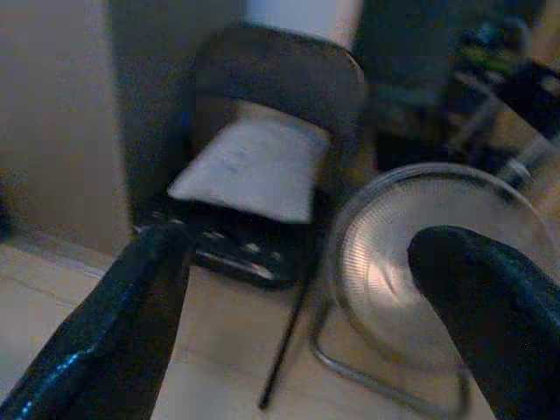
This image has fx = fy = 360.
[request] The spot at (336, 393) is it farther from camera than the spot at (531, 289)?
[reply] Yes
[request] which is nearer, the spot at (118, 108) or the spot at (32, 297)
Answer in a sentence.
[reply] The spot at (118, 108) is nearer.
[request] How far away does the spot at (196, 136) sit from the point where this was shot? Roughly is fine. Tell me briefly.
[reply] Roughly 931 mm from the viewpoint.
